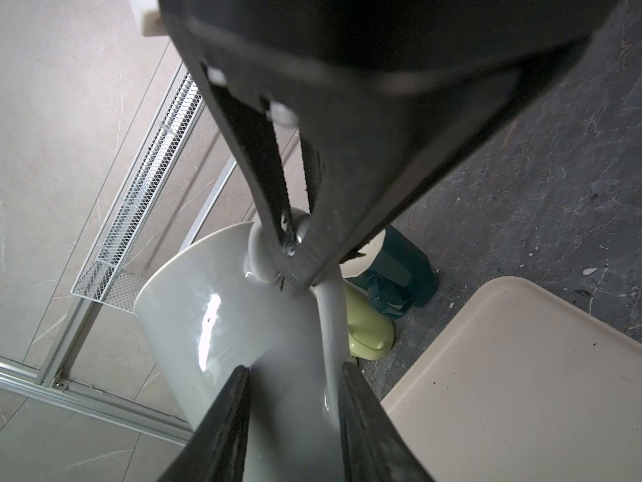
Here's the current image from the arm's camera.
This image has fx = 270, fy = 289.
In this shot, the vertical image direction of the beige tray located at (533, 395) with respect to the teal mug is down.
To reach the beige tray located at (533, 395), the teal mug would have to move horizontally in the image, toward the right.
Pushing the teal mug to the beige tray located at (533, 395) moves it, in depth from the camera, closer
